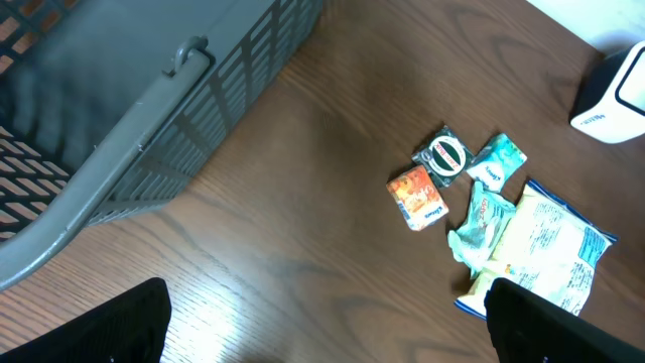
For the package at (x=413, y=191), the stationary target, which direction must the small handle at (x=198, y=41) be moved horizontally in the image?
Right.
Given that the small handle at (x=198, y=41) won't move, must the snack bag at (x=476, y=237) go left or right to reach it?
Left.
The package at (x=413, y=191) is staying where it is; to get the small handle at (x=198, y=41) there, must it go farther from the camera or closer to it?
Farther.
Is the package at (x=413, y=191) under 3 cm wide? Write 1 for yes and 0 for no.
0
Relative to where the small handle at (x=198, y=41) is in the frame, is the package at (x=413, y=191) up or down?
Down.
